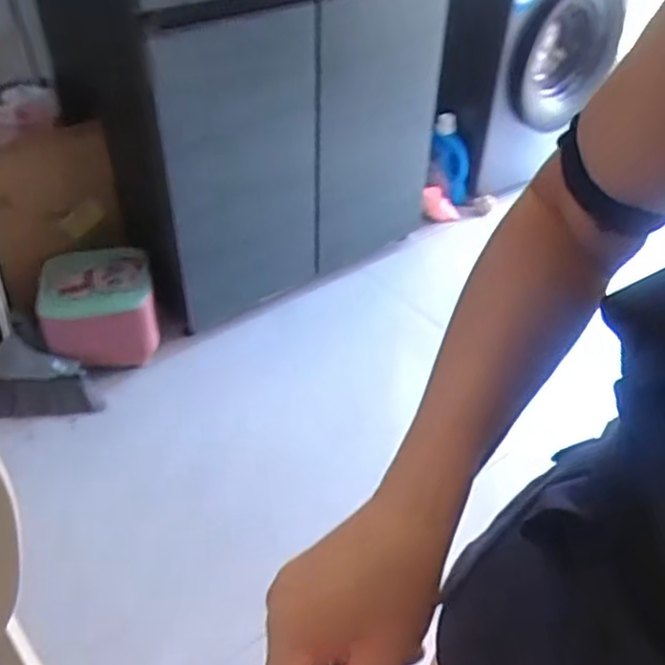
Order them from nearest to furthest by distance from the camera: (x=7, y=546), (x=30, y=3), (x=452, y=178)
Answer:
1. (x=7, y=546)
2. (x=30, y=3)
3. (x=452, y=178)

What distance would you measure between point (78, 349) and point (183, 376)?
254 millimetres

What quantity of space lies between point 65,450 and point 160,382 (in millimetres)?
263

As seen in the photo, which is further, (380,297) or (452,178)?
(452,178)

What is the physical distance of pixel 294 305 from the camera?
5.752 ft

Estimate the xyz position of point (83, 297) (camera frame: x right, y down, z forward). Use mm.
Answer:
(-568, -80, 1529)

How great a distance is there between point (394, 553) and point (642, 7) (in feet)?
6.988

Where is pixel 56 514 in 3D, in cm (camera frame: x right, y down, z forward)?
(-59.1, 39.0, 143.5)

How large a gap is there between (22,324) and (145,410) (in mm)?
374

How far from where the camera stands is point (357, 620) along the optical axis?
28.3 cm

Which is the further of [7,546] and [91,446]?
[91,446]

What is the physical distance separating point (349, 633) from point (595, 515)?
147mm

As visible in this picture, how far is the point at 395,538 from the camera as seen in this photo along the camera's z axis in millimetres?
297

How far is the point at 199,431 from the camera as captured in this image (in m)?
1.674

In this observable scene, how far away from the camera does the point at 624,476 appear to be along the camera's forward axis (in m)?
0.343

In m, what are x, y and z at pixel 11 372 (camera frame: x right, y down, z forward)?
(-0.716, 0.089, 1.495)

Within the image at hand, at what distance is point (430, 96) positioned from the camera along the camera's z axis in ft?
5.773

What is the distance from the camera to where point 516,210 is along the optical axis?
15.57 inches

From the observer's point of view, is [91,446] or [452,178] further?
[452,178]

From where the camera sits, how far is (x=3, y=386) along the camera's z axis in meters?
1.504

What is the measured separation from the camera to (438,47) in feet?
5.342

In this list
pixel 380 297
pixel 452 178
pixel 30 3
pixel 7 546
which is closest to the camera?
pixel 7 546

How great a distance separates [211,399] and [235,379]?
7.8 cm
